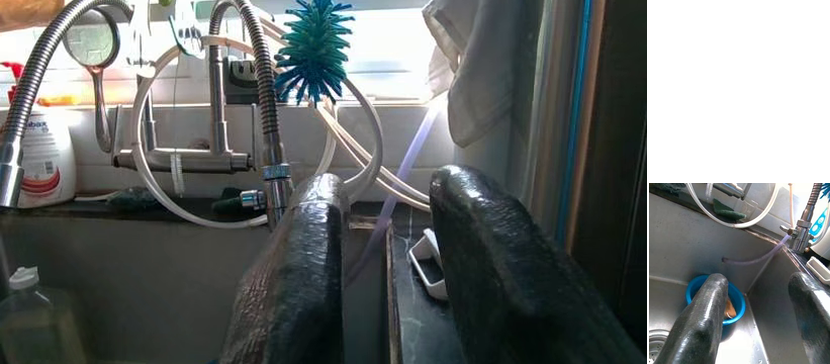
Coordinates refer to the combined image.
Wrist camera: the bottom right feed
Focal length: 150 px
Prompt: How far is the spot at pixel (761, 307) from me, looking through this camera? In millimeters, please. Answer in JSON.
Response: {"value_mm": 455}

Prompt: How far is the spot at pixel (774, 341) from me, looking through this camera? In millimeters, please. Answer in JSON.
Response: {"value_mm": 384}

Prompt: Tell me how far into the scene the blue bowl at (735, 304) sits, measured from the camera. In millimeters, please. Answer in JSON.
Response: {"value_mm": 449}

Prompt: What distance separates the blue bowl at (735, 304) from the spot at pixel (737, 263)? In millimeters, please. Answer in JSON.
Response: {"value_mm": 121}

